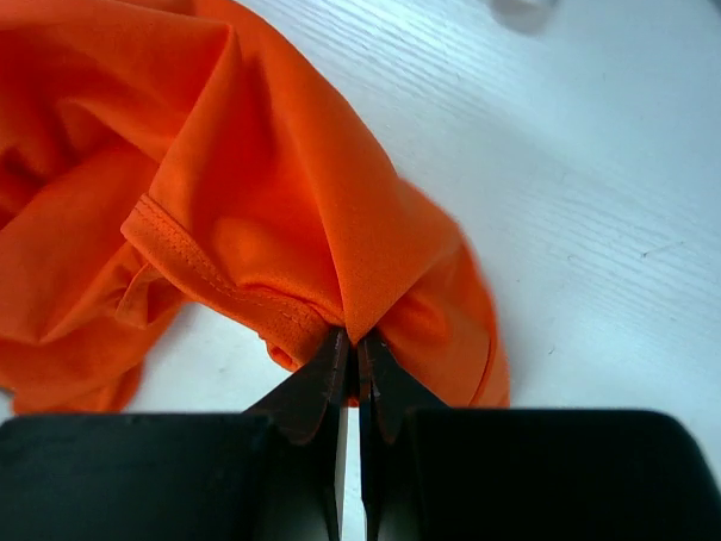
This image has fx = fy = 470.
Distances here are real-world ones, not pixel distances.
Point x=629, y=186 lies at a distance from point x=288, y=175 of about 17.6 centimetres.
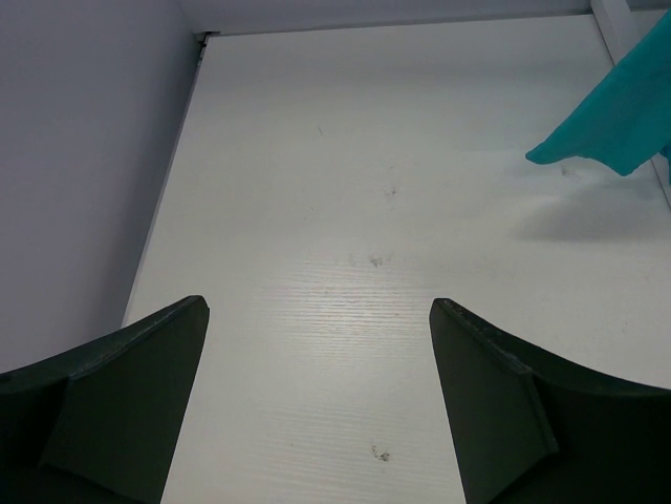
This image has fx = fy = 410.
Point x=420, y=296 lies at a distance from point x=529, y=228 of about 13.7 centimetres.
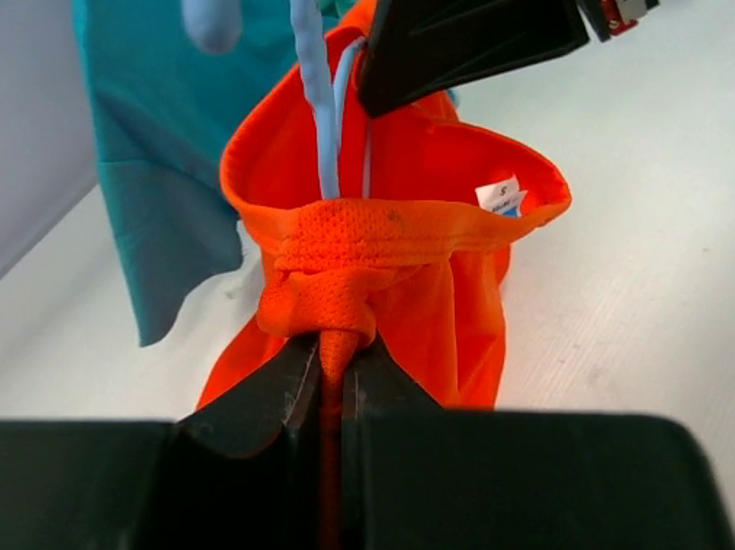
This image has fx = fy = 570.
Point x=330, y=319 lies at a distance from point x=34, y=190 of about 65.5 centimetres.
